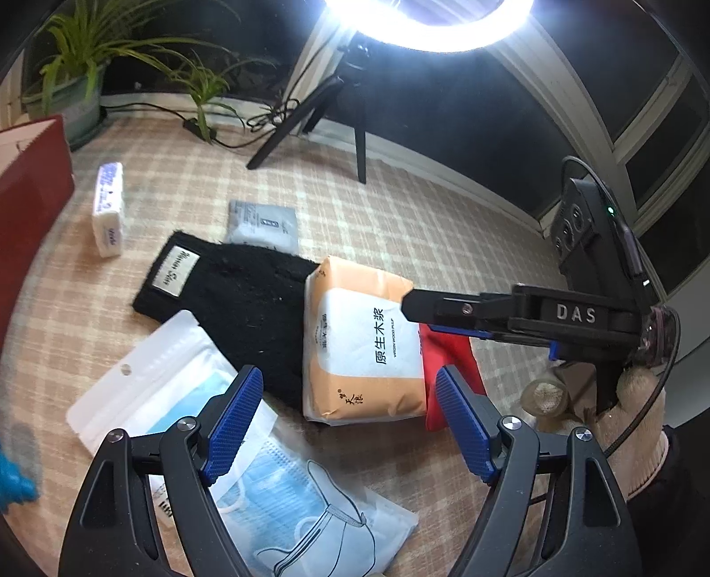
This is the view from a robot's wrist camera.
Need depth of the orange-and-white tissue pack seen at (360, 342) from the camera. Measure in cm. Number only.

16.8

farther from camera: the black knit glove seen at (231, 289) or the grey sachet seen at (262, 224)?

grey sachet

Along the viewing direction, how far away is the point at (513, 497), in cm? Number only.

4.3

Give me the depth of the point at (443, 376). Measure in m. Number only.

0.107

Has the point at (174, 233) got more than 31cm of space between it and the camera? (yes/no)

no

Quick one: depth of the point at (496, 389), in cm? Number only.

28.9

